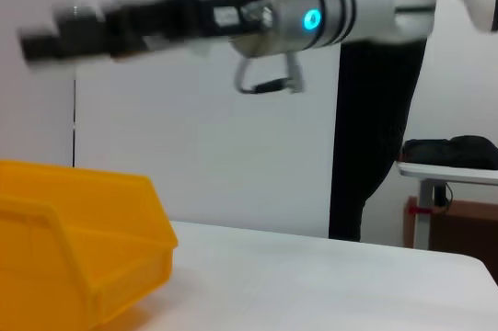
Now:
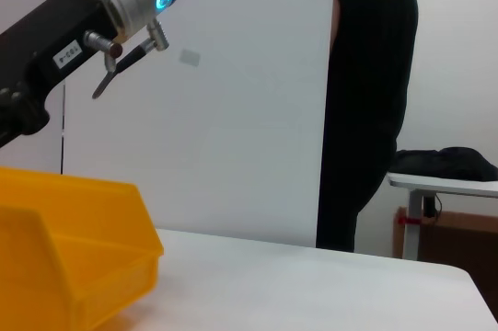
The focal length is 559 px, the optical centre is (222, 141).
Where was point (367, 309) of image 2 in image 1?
[381, 299]
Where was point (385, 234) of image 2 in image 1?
[395, 224]
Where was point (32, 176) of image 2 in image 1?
[45, 170]
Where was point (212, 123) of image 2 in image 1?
[222, 115]
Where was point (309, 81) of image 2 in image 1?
[320, 71]
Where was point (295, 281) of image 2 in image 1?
[308, 272]
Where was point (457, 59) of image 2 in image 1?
[467, 47]
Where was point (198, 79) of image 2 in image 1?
[208, 71]
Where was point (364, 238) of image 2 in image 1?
[373, 228]
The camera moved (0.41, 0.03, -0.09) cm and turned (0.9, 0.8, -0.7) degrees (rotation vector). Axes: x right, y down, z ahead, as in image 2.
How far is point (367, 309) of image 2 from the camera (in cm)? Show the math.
Match in image 1: (381, 299)
Lens distortion: small
With the camera's turn undone = (381, 299) rotated by (-0.9, -0.8, 0.7) degrees = (371, 310)
Shift in x = 371 - 367 = 4 px, too small to triangulate
Depth ≈ 58.6 cm
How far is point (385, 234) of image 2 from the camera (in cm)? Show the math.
Match in image 1: (395, 224)
Lens distortion: small
With the camera's turn undone = (395, 224) rotated by (-0.9, -0.8, 0.7) degrees = (386, 235)
Shift in x = 386 - 385 = 1 px, too small to triangulate
Depth ≈ 284.6 cm
